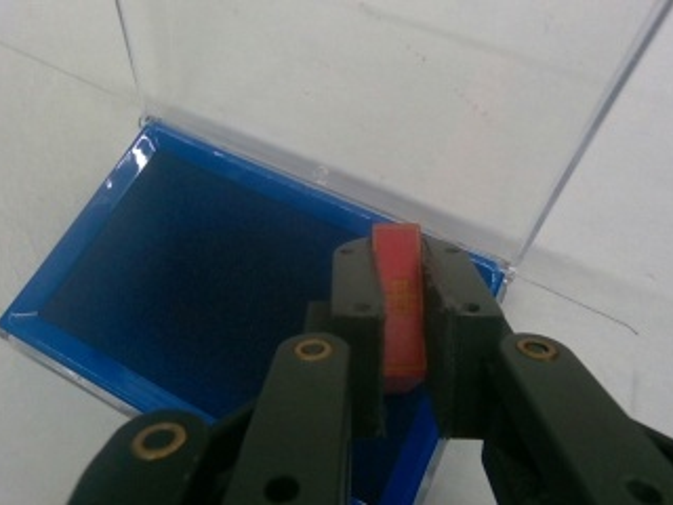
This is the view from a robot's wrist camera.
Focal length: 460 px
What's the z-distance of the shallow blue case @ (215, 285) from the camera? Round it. I'd estimate 14 centimetres.
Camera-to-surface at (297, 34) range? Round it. That's 20 centimetres.
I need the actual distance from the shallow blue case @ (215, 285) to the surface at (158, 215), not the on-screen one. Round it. approx 3 centimetres
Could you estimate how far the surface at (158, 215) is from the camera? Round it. It's 15 centimetres away.
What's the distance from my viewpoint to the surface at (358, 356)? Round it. That's 8 centimetres.
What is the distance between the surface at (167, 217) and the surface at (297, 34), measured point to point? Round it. roughly 10 centimetres
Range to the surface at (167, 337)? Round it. That's 14 centimetres.
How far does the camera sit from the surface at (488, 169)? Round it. It's about 16 centimetres away.
